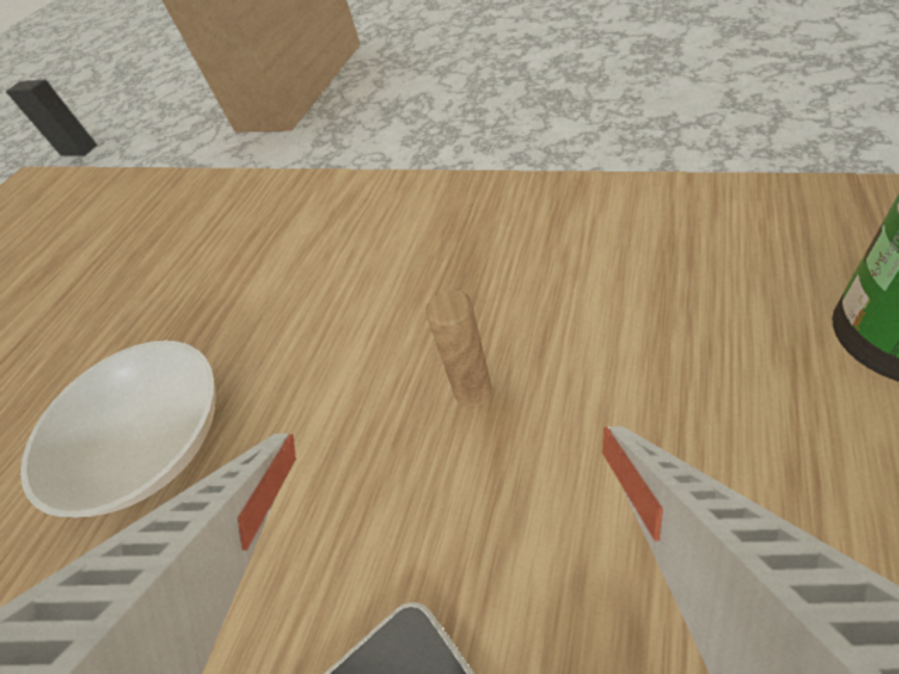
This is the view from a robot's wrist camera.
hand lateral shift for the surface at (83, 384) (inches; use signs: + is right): -8.3
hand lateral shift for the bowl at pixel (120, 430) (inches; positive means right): -7.6
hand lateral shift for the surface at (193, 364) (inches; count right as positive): -5.8
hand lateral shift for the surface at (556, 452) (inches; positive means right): +2.1
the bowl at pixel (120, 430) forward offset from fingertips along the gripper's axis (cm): 17.0
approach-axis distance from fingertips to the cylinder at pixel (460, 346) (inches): 4.4
